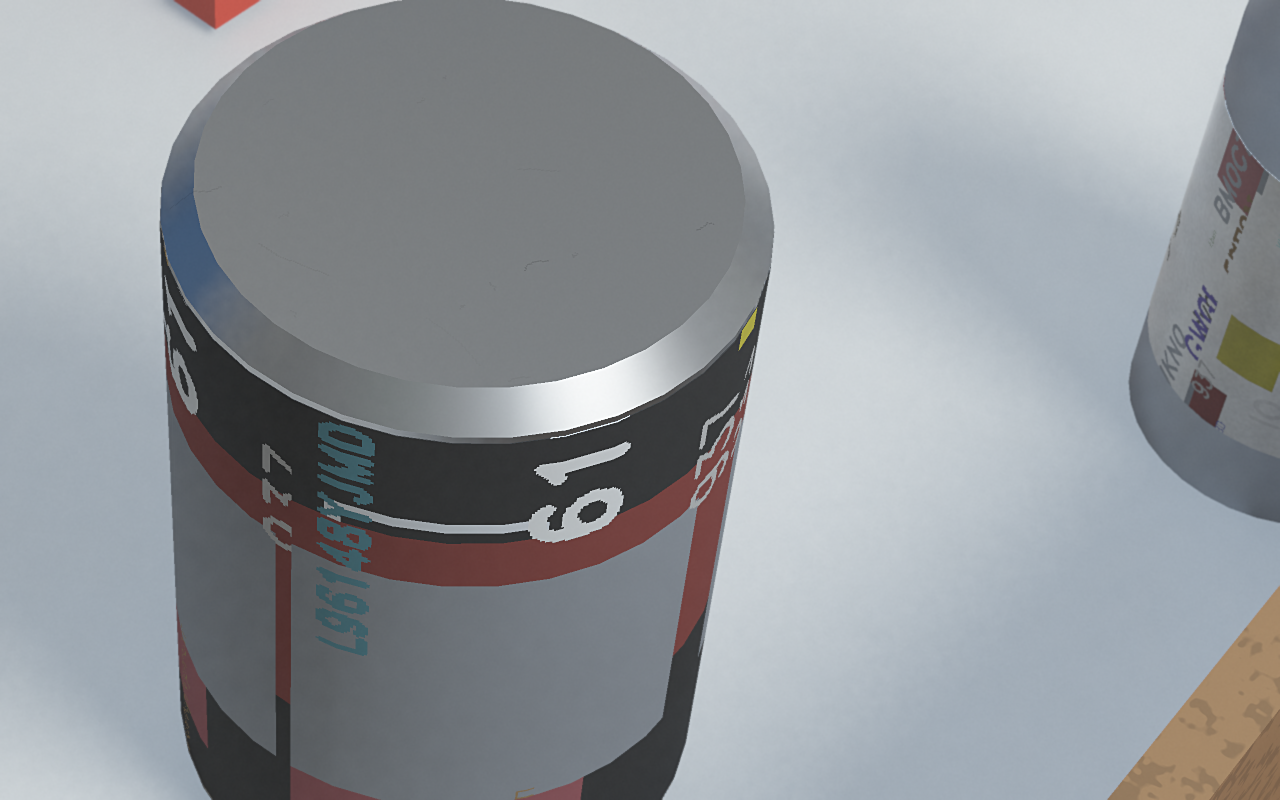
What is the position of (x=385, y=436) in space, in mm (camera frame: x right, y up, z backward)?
(-29, -4, -338)

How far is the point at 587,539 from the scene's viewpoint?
35.7 centimetres

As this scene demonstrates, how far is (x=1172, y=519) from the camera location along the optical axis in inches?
18.81

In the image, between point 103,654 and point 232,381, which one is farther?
point 103,654

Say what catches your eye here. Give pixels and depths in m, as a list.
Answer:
- can (453, 405): 0.336 m

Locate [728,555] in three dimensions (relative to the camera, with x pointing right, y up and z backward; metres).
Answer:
(0.014, -0.024, -0.465)

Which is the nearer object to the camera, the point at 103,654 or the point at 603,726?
the point at 603,726

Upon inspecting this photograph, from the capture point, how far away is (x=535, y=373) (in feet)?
1.11

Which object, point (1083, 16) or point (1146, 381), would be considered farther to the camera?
point (1083, 16)

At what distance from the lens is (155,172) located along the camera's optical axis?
0.51 meters

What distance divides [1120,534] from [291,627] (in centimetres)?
15.8

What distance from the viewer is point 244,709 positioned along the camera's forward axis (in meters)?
0.39

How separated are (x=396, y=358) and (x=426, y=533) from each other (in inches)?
0.93

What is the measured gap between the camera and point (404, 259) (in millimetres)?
349

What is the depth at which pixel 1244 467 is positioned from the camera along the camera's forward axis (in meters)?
0.47

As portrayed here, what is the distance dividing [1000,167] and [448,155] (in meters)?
0.19

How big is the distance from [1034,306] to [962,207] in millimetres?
25

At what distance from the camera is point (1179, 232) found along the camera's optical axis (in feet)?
1.53
